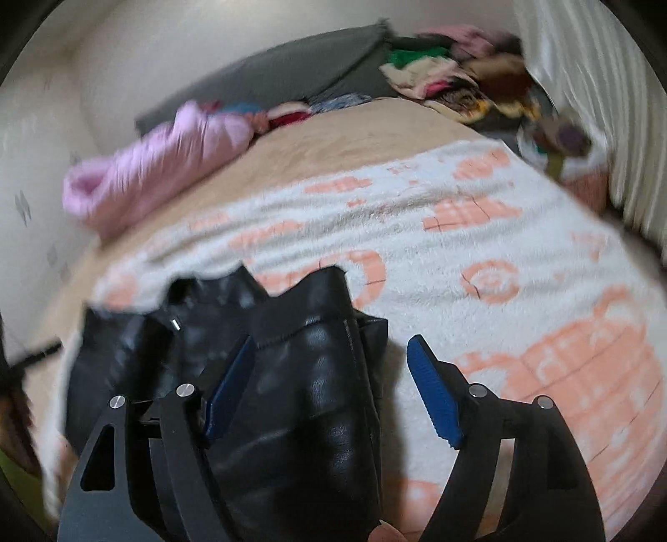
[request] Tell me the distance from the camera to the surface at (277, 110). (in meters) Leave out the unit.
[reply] 1.407
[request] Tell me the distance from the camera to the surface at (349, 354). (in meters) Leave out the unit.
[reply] 0.155
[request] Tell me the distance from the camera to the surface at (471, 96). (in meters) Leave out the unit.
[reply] 0.962
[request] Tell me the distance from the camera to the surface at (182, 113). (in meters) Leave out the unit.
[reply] 0.886
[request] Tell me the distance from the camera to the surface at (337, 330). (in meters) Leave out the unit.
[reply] 0.167
